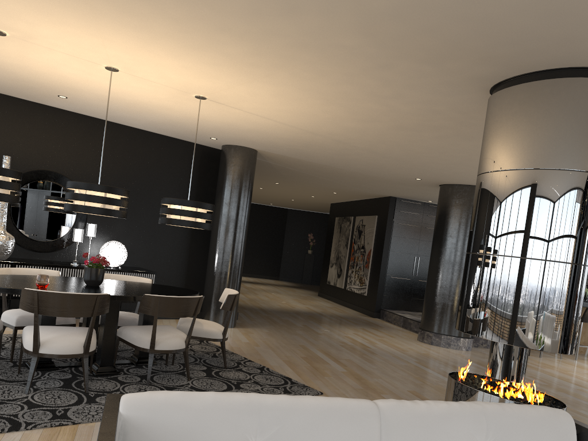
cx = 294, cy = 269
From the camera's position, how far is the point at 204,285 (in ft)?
26.7

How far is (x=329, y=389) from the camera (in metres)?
5.04

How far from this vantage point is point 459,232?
8.42 meters

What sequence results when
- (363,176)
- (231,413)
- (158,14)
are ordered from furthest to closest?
(363,176), (158,14), (231,413)

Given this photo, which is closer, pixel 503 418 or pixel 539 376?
pixel 503 418

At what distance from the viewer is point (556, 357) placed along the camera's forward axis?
29.6ft

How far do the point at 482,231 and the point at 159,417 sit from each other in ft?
9.13

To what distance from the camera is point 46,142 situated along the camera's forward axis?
6468mm

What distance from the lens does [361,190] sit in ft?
36.0

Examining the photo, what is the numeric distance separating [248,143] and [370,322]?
4.83m

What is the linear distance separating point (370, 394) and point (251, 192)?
388 centimetres

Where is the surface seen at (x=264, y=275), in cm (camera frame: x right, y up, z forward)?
(-111, -23, 1900)

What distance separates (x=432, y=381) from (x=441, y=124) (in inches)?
114

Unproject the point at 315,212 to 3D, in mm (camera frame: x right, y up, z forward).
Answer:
(810, 2140, 19066)

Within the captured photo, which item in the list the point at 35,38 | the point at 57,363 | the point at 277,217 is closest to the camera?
the point at 35,38

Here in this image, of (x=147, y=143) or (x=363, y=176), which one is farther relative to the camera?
(x=363, y=176)

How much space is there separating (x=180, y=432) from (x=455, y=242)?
24.5ft

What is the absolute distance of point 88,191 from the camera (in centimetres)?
441

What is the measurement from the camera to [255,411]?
182 cm

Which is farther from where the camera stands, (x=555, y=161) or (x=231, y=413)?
(x=555, y=161)

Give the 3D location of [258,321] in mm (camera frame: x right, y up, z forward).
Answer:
(-615, -904, 8681)

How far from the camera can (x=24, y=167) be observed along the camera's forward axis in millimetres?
6351

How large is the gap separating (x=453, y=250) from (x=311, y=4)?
626 centimetres
